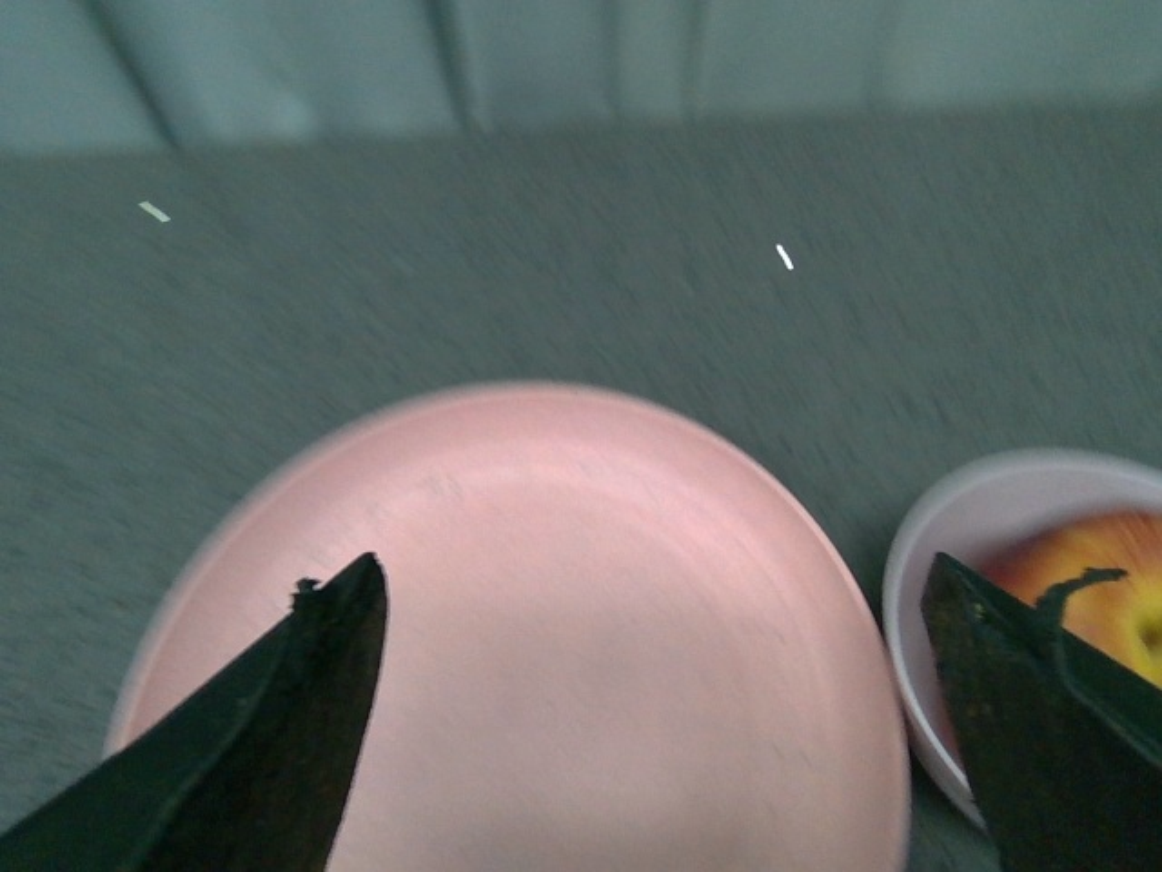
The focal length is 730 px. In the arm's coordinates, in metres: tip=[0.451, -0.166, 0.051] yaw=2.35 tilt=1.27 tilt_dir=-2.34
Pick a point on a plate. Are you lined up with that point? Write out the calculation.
Plate: pixel (636, 680)
Going straight down, the gripper lands at: (641, 850)
Offset right in the image ≈ 0.001 m
Offset up in the image ≈ 0.048 m
Image right, in the arm's axes = (cos(yaw), sin(yaw)) = (cos(2.35), sin(2.35)) = (-0.703, 0.711)
Image up, in the arm's axes = (-sin(yaw), cos(yaw)) = (-0.711, -0.703)
Move = offset right × image right + offset up × image up = 0.001 × (-0.703, 0.711) + 0.048 × (-0.711, -0.703) = (-0.035, -0.033) m
Goal = tip + move = (0.451, -0.166) + (-0.035, -0.033) = (0.416, -0.199) m
Length of the move = √((-0.035)² + (-0.033)²) = 0.048 m
Lined up (within 0.02 m)? 0.048 ≥ 0.02, so no
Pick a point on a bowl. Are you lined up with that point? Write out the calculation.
Bowl: pixel (999, 500)
Going straight down, the gripper lands at: (641, 850)
Offset right in the image ≈ 0.119 m
Offset up in the image ≈ 0.089 m
Image right, in the arm's axes = (cos(yaw), sin(yaw)) = (cos(2.35), sin(2.35)) = (-0.703, 0.711)
Image up, in the arm's axes = (-sin(yaw), cos(yaw)) = (-0.711, -0.703)
Move = offset right × image right + offset up × image up = 0.119 × (-0.703, 0.711) + 0.089 × (-0.711, -0.703) = (-0.147, 0.022) m
Goal = tip + move = (0.451, -0.166) + (-0.147, 0.022) = (0.304, -0.144) m
Length of the move = √((-0.147)² + 0.022²) = 0.149 m
Lined up (within 0.02 m)? 0.149 ≥ 0.02, so no
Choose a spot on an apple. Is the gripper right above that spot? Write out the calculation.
Apple: pixel (1115, 616)
Going straight down, the gripper lands at: (641, 850)
Offset right in the image ≈ 0.118 m
Offset up in the image ≈ 0.034 m
Image right, in the arm's axes = (cos(yaw), sin(yaw)) = (cos(2.35), sin(2.35)) = (-0.703, 0.711)
Image up, in the arm's axes = (-sin(yaw), cos(yaw)) = (-0.711, -0.703)
Move = offset right × image right + offset up × image up = 0.118 × (-0.703, 0.711) + 0.034 × (-0.711, -0.703) = (-0.107, 0.060) m
Goal = tip + move = (0.451, -0.166) + (-0.107, 0.060) = (0.344, -0.106) m
Length of the move = √((-0.107)² + 0.060²) = 0.123 m
Lined up (within 0.02 m)? 0.123 ≥ 0.02, so no
